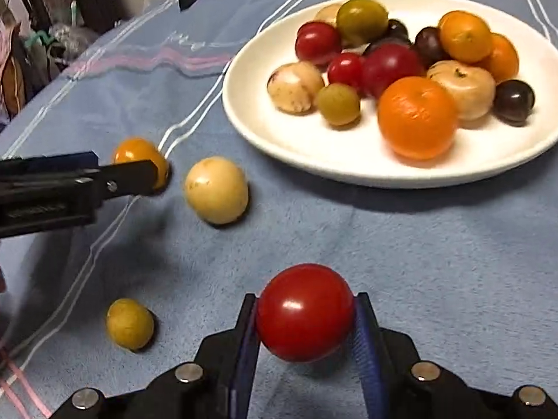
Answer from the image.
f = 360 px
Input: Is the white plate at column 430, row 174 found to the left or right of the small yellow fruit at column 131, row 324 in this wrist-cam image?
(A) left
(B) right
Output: (B) right
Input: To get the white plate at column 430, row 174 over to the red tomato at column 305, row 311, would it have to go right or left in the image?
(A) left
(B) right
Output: (A) left
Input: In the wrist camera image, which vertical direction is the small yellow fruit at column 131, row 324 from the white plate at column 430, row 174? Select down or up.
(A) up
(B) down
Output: (B) down
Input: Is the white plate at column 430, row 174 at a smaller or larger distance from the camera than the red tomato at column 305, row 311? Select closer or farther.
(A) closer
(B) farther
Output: (B) farther
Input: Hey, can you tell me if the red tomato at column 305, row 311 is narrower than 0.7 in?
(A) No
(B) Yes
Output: (A) No
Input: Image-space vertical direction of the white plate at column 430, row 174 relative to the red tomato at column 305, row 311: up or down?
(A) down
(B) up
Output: (B) up
